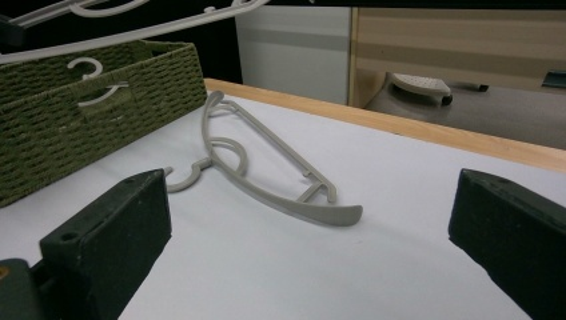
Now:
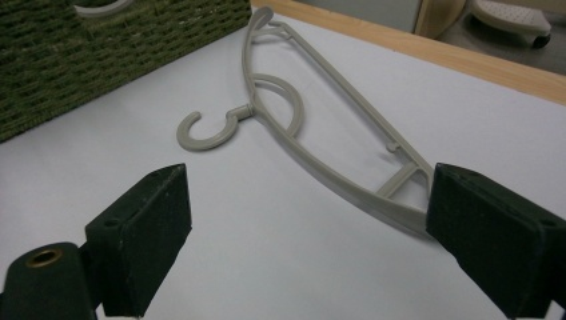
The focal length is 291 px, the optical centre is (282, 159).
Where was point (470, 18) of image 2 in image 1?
[392, 86]
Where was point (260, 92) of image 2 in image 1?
[216, 149]
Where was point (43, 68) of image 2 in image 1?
[49, 145]
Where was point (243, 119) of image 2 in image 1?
[204, 168]
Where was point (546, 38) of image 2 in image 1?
[449, 97]
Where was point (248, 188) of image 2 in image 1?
[210, 211]
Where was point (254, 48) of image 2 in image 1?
[210, 120]
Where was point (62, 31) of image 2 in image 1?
[66, 118]
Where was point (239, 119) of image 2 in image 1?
[201, 168]
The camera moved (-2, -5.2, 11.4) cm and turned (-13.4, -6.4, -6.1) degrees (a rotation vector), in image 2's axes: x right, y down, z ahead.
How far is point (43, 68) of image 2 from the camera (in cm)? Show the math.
Same point in image 1: (49, 145)
Lens distortion: small
With the camera's turn undone = (49, 145) rotated by (13.4, 6.4, 6.1) degrees = (95, 56)
Parallax in x = 95 − 43 = 52 px
Pixels from centre = 95 − 282 = -187 px
Depth = (focal length × move right − pixels from centre × move ahead) ÷ parallax = (291 × (-2) − (-187) × 11.4) ÷ 52 = (-582 − (-2131.8)) ÷ 52 = 1549.8 ÷ 52 = 29.8 cm
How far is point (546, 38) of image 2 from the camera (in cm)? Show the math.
Same point in image 1: (449, 97)
Lens distortion: small
With the camera's turn undone = (449, 97) rotated by (13.4, 6.4, 6.1) degrees = (522, 36)
Parallax in x = 522 − 546 = -24 px
Pixels from centre = 522 − 282 = 240 px
Depth = (focal length × move right − pixels from centre × move ahead) ÷ parallax = (291 × (-2) − 240 × 11.4) ÷ (-24) = (-582 − 2736) ÷ (-24) = -3318 ÷ (-24) = 138.2 cm
